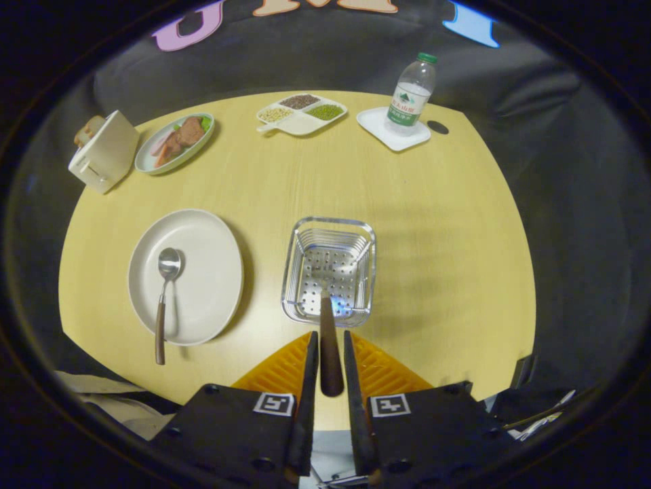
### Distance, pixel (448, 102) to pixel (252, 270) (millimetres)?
My estimate is 703 mm.

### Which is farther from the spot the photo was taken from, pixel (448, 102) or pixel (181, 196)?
Pixel (448, 102) is more distant.

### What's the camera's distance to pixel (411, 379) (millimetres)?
The depth is 78 mm.

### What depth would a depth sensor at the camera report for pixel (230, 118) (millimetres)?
I'd estimate 417 mm.

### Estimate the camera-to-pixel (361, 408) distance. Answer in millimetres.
About 59 mm.

